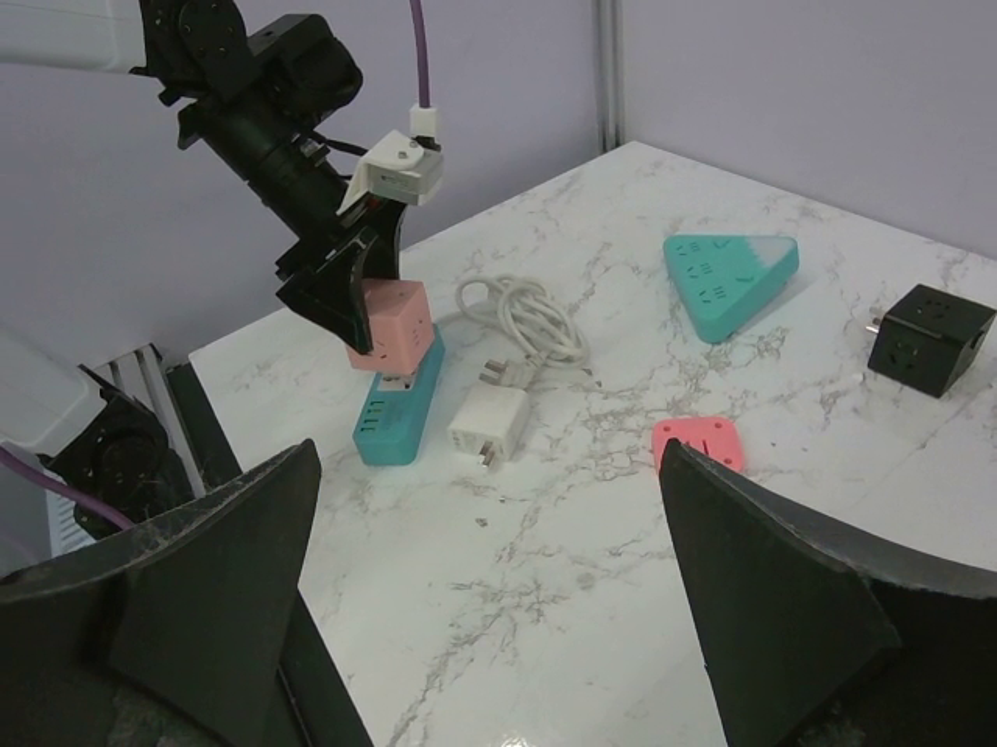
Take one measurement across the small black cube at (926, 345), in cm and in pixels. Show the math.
Actual span ≈ 7.8 cm
Edges: (910, 386), (948, 294)
Span in pixels = √((948 − 910)² + (386 − 294)²) = 100 px
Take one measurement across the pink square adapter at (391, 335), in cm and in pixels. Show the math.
Actual span ≈ 8.0 cm
Edges: (385, 372), (402, 280)
Span in pixels = √((402 − 385)² + (372 − 280)²) = 94 px
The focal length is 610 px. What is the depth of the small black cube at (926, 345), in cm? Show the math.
Depth = focal length × actual span / span in pixels = 610 × 7.8 / 100 = 47.6 cm
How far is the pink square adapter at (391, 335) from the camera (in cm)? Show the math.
Depth = focal length × actual span / span in pixels = 610 × 8.0 / 94 = 51.9 cm
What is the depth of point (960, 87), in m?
0.556
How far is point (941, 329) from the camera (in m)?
0.458
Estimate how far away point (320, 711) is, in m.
0.386
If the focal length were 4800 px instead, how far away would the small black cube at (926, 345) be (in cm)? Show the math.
Depth = focal length × actual span / span in pixels = 4800 × 7.8 / 100 = 374.4 cm
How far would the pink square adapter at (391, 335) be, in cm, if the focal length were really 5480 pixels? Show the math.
Depth = focal length × actual span / span in pixels = 5480 × 8.0 / 94 = 466.4 cm
